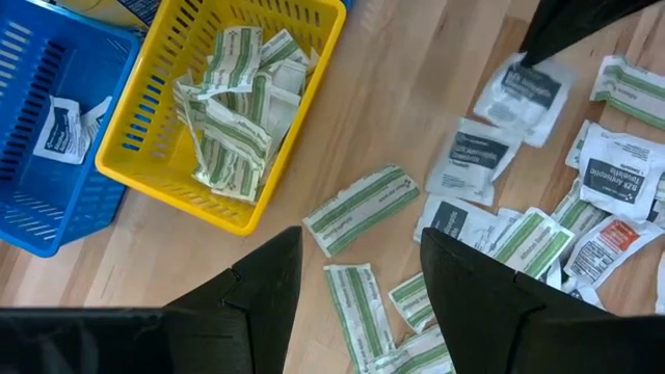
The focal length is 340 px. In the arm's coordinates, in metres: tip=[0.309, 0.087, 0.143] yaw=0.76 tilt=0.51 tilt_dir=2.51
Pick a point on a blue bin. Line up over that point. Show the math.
Blue bin: pixel (52, 135)
Spot straight below the gripper: (368, 244)
Offset right in the picture ≈ -0.252 m
Offset up in the picture ≈ 0.086 m
Picture right, in the arm's axes = (cos(yaw), sin(yaw)) = (cos(0.76), sin(0.76)) = (0.725, 0.689)
Picture up, in the arm's axes = (-sin(yaw), cos(yaw)) = (-0.689, 0.725)
Move = offset right × picture right + offset up × picture up = -0.252 × (0.725, 0.689) + 0.086 × (-0.689, 0.725) = (-0.242, -0.111) m
Goal = tip + move = (0.309, 0.087) + (-0.242, -0.111) = (0.067, -0.024) m
Length of the move = √((-0.242)² + (-0.111)²) = 0.266 m
Lined up to begin with (within 0.02 m)? 0.266 ≥ 0.02, so no
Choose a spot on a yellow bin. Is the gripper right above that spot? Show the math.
Yellow bin: pixel (230, 114)
Spot straight below the gripper: (368, 244)
Offset right in the picture ≈ -0.083 m
Offset up in the picture ≈ 0.079 m
Picture right, in the arm's axes = (cos(yaw), sin(yaw)) = (cos(0.76), sin(0.76)) = (0.725, 0.689)
Picture up, in the arm's axes = (-sin(yaw), cos(yaw)) = (-0.689, 0.725)
Move = offset right × picture right + offset up × picture up = -0.083 × (0.725, 0.689) + 0.079 × (-0.689, 0.725) = (-0.115, 0.000) m
Goal = tip + move = (0.309, 0.087) + (-0.115, 0.000) = (0.194, 0.087) m
Length of the move = √((-0.115)² + 0.000²) = 0.115 m
Lined up (within 0.02 m)? 0.115 ≥ 0.02, so no
